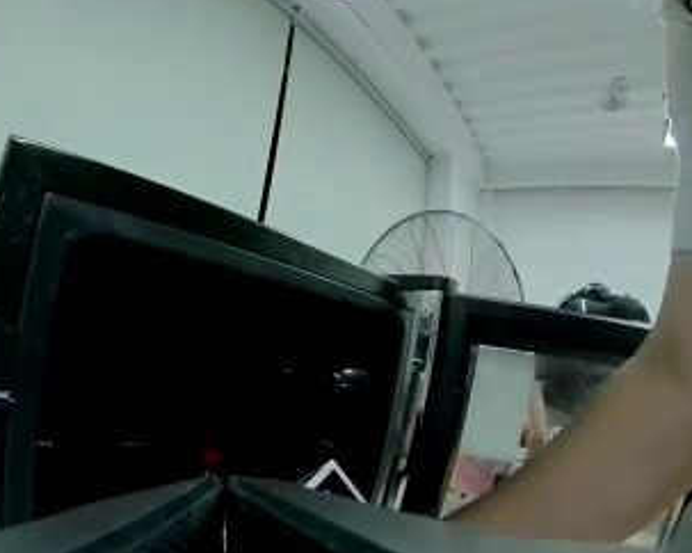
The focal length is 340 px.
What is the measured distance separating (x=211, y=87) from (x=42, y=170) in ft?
4.487

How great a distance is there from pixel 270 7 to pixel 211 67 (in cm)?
58.8

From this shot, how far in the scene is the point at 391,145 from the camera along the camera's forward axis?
2.475m

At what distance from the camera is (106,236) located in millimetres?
122

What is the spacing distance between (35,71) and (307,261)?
3.659ft

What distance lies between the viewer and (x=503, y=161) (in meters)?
3.569

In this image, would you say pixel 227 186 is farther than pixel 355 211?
No

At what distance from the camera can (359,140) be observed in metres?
2.116

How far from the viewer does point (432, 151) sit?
9.797 feet

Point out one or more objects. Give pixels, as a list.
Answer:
- dark fridge (179, 353)

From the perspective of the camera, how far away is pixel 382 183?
92.68 inches

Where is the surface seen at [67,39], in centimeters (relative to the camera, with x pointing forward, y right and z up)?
(73.6, -77.7, 78.2)

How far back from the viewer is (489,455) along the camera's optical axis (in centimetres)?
32.9

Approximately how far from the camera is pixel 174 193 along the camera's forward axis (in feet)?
0.490

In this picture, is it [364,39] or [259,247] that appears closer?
[259,247]

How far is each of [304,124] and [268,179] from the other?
1.361ft

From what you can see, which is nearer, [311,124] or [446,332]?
[446,332]

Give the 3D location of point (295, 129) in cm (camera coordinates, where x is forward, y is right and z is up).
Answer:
(162.1, -21.1, 71.1)
